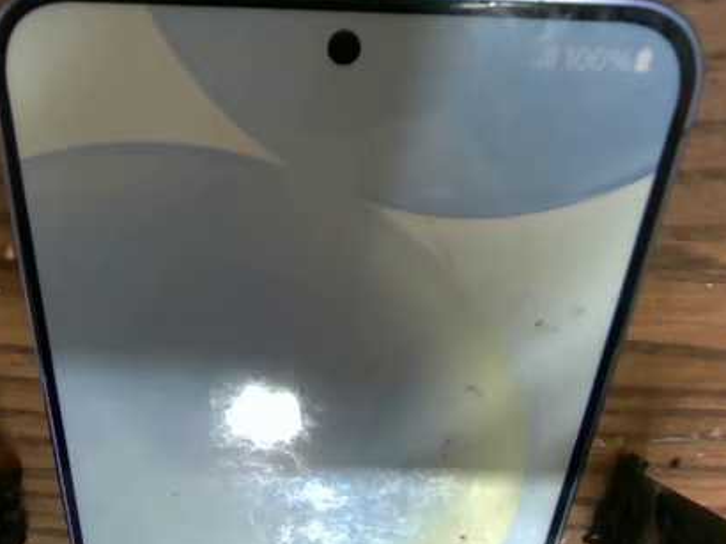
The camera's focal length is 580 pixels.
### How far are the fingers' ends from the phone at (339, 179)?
5.5 centimeters, roughly.

